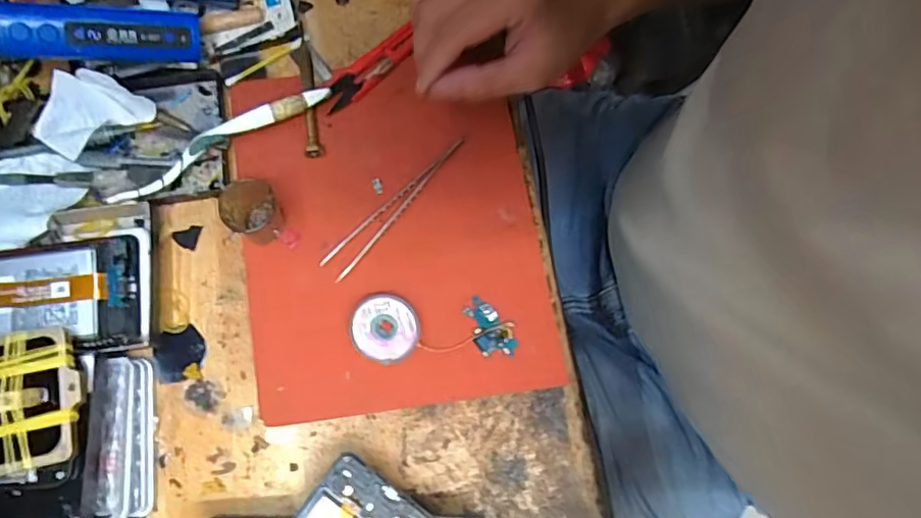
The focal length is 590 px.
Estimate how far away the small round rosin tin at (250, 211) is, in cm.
40.3
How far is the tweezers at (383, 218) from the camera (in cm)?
41.5
